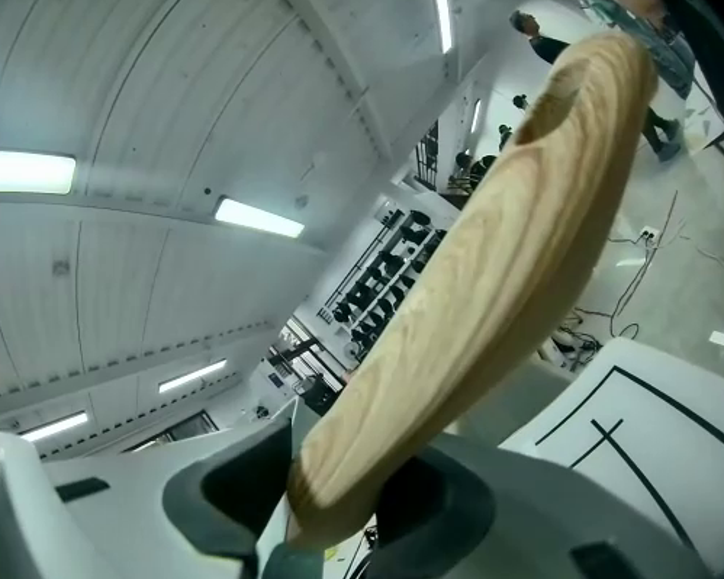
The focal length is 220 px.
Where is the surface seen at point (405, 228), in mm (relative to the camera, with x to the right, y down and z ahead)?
(573, -794, 2856)

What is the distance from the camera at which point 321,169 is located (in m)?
2.483

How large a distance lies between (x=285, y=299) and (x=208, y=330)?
1.629m

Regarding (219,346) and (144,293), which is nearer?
(144,293)

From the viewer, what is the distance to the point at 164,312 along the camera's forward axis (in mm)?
1771

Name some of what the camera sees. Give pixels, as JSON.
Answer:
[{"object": "wooden handle", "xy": [488, 273]}]

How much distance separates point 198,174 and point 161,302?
134.7 cm

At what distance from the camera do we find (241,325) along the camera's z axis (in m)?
3.308

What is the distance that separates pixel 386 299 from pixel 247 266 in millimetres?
1861

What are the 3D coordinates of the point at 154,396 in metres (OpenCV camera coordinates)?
(-3.220, 1.646, 2.247)

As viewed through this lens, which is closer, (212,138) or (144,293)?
(212,138)

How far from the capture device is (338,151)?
8.207ft

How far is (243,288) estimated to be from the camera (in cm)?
273.7

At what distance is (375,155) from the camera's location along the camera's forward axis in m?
3.185

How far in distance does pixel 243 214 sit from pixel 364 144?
209.4 centimetres

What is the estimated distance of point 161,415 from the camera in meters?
2.464

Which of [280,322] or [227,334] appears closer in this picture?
[227,334]

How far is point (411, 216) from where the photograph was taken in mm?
2796
